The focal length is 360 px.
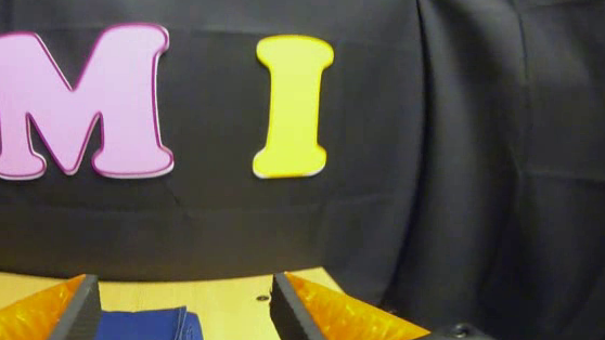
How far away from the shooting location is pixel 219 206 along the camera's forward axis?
684 millimetres

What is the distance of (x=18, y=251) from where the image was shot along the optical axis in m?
0.554

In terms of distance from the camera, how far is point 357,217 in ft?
2.748

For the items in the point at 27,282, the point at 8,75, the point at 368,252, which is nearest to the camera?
the point at 8,75

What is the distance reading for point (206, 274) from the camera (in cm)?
74.1

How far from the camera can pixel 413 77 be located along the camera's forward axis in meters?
0.809

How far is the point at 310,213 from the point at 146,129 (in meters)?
0.410

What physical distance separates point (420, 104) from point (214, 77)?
525mm

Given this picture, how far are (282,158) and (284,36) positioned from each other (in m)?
0.276

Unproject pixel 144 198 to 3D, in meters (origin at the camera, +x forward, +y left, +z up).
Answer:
(0.617, 0.299, -0.069)

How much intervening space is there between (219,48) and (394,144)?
1.580 feet

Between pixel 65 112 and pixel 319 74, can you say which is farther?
pixel 319 74

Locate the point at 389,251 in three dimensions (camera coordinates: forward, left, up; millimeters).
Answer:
(935, -258, -256)

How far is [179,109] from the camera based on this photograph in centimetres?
59.0

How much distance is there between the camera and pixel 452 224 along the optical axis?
0.826 meters

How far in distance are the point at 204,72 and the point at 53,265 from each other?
58.7cm

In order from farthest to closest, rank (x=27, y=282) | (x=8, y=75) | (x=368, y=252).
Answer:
(x=368, y=252) > (x=27, y=282) > (x=8, y=75)

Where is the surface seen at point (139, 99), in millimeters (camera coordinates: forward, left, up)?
(552, 286, 143)

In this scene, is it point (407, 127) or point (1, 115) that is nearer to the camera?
point (1, 115)

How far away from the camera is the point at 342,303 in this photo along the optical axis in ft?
0.406

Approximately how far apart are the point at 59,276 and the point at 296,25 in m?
0.818

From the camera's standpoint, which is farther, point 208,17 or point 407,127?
point 407,127

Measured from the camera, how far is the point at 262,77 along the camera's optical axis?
0.640 metres
